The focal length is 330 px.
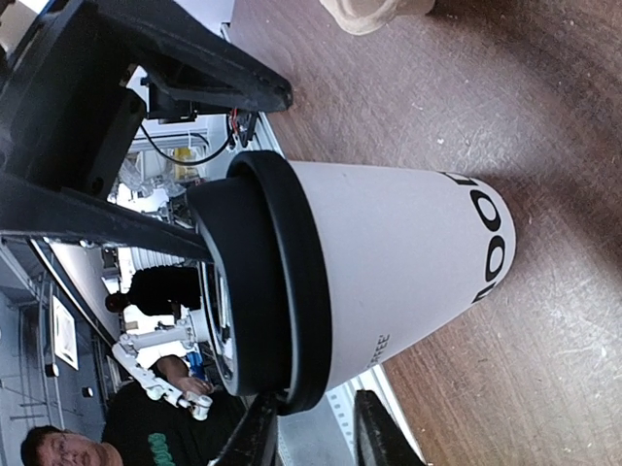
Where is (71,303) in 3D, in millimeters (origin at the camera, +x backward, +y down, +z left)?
(-4283, 1191, 3999)

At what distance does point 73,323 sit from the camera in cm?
417.4

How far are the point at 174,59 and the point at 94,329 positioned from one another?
6.618m

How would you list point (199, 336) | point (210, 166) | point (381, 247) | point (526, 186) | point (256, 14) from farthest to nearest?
1. point (199, 336)
2. point (210, 166)
3. point (256, 14)
4. point (526, 186)
5. point (381, 247)

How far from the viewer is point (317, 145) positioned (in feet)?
0.943

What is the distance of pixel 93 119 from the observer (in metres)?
0.105

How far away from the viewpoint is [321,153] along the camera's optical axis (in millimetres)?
284

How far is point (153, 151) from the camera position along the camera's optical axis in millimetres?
859

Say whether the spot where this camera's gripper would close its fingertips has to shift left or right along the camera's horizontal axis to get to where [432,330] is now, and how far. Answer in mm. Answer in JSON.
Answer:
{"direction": "right", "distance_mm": 40}

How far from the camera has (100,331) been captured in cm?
520.3

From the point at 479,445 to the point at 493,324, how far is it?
0.275 ft

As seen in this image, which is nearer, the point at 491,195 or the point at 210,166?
the point at 491,195

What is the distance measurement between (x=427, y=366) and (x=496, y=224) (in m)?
0.119

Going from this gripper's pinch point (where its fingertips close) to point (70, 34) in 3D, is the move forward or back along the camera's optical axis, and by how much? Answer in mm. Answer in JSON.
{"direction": "back", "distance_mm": 18}

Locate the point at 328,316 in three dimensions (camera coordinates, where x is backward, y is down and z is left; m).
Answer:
(-0.075, 0.020, -0.003)

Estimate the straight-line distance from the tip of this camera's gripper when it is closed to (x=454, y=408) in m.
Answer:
0.131

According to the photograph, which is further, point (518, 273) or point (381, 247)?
point (518, 273)

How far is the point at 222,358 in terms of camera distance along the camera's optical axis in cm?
10.9

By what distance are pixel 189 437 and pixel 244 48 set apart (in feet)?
3.189

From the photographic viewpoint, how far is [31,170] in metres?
0.083

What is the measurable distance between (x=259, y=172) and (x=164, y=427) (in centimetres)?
102.5

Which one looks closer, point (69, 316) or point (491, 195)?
point (491, 195)

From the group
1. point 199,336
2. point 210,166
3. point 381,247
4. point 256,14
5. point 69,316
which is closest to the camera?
point 381,247

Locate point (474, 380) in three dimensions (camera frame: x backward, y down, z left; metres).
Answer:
(-0.160, 0.085, -0.090)

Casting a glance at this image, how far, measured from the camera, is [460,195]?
0.116 m

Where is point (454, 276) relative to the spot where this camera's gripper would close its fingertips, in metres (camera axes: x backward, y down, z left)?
(-0.010, -0.039, -0.044)

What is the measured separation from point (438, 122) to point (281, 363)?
0.145 meters
